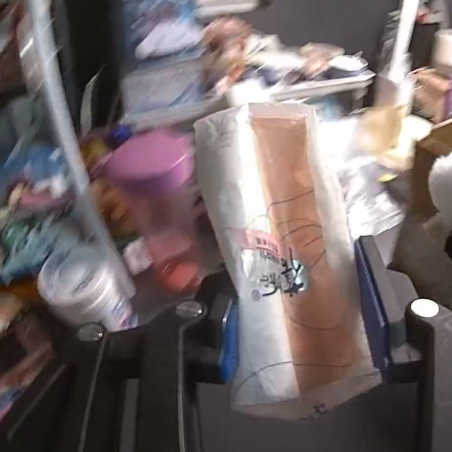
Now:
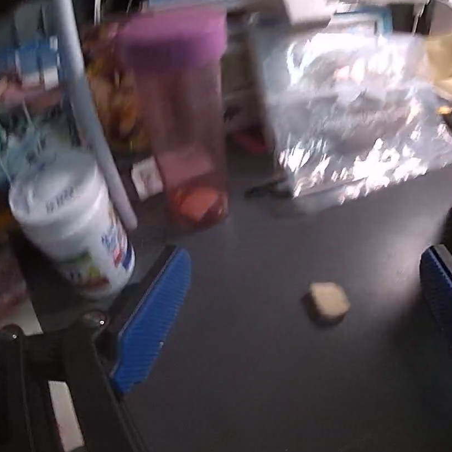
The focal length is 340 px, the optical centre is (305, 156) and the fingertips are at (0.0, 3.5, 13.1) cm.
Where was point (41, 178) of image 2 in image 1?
[63, 269]
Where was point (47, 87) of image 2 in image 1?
[55, 192]
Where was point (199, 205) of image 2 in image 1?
[183, 277]
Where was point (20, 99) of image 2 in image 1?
[38, 207]
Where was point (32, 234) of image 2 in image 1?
[58, 310]
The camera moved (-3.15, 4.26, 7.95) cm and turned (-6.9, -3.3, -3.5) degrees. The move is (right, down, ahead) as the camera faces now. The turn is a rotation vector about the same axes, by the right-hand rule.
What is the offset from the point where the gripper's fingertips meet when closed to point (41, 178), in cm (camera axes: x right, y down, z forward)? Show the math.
Match in image 1: (63, 269)
Lens distortion: too large to triangulate
Depth ≈ 17.5 cm
Right of the camera ≈ -17.6 cm
Down from the camera ≈ 1.5 cm
From the fingertips = (right, down, depth) − fingertips = (-17.6, 1.5, 17.5) − (0.0, 3.5, 13.1) = (-17.6, -2.0, 4.4) cm
Between the fingers? no
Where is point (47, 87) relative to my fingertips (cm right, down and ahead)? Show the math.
Match in image 1: (55, 192)
Lens distortion: too large to triangulate
Depth ≈ 20.6 cm
Right of the camera ≈ -20.3 cm
Down from the camera ≈ -5.5 cm
From the fingertips = (right, down, depth) − fingertips = (-20.3, -5.5, 20.6) − (0.0, 3.5, 13.1) = (-20.3, -9.0, 7.5) cm
Between the fingers? no
